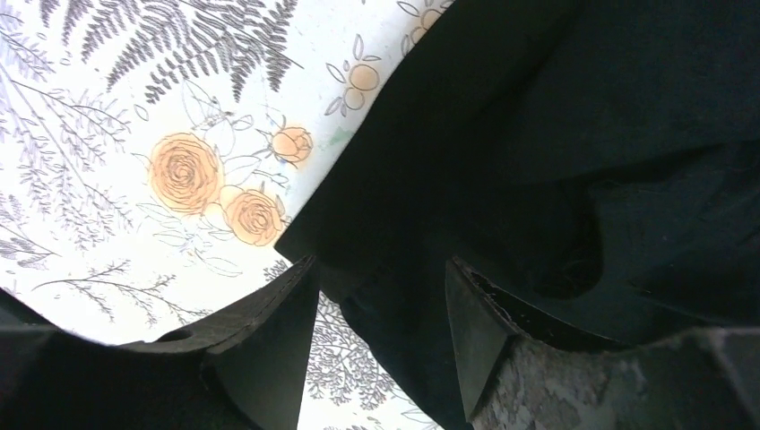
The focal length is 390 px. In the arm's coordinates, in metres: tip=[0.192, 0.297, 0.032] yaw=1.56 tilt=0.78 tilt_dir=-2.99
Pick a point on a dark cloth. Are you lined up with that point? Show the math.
Dark cloth: pixel (538, 161)
Spot straight below the gripper: (390, 253)
Error right in the picture: about 0.060 m
Error up in the picture: about 0.039 m
Picture right, in the arm's axes = (cos(yaw), sin(yaw)) = (cos(1.56), sin(1.56)) = (0.011, 1.000)
Picture up, in the arm's axes = (-sin(yaw), cos(yaw)) = (-1.000, 0.011)
Move = error right * picture right + error up * picture up = 0.060 * (0.011, 1.000) + 0.039 * (-1.000, 0.011) = (-0.038, 0.060) m
Goal = tip + move = (0.192, 0.297) + (-0.038, 0.060) = (0.154, 0.357) m
Length of the move = sqrt((-0.038)^2 + 0.060^2) = 0.071 m
Lined up (within 0.02 m)? 0.071 >= 0.02, so no
